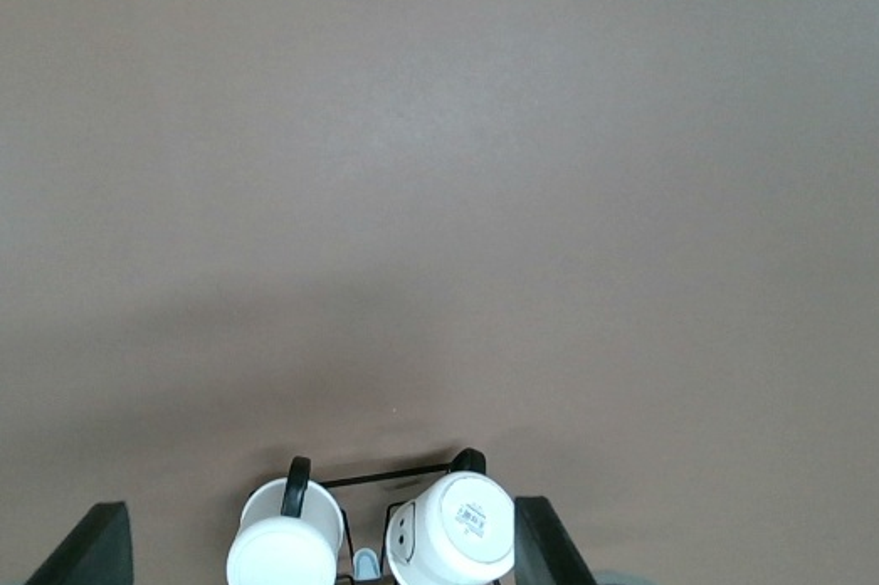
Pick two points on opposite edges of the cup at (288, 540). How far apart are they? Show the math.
Real size ≈ 8.0 cm
Endpoints: (241, 526), (337, 555)
Apparent size = √((337 − 241)² + (555 − 526)²) = 100 px
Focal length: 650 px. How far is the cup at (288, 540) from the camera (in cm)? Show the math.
Depth = focal length × real size ÷ apparent size = 650 × 8.0 ÷ 100 = 52.0 cm
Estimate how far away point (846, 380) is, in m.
0.661
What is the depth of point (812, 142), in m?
0.627
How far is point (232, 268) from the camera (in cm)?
62.6
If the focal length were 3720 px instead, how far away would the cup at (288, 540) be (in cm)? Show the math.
Depth = focal length × real size ÷ apparent size = 3720 × 8.0 ÷ 100 = 297.6 cm
